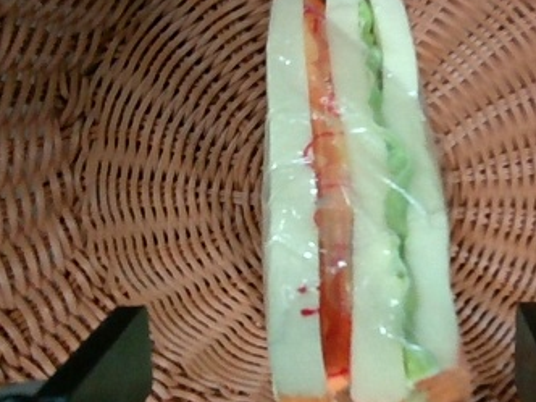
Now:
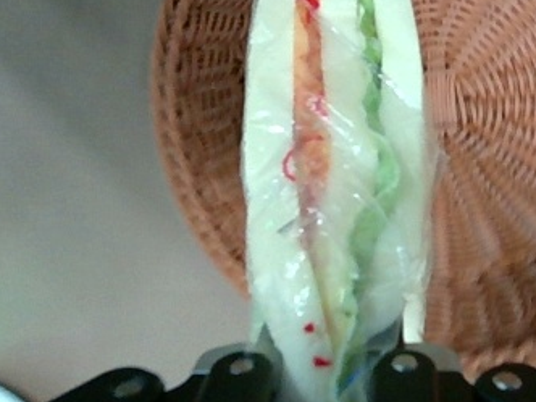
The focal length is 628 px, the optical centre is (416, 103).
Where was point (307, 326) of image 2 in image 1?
moved
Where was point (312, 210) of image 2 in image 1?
moved
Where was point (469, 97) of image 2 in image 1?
hidden
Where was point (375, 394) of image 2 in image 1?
on the gripper
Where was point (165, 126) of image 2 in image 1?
out of view
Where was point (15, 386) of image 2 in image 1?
out of view
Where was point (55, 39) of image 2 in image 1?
out of view
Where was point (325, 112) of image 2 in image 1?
moved
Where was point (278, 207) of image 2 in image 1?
moved
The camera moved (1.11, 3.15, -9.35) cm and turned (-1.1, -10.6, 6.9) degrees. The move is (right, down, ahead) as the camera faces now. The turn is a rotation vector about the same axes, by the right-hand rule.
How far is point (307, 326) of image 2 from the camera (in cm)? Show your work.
In image 1: it moved, so can't triangulate
Depth ≈ 12.3 cm
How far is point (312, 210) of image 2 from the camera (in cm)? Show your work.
In image 1: it moved, so can't triangulate
Depth ≈ 13.0 cm
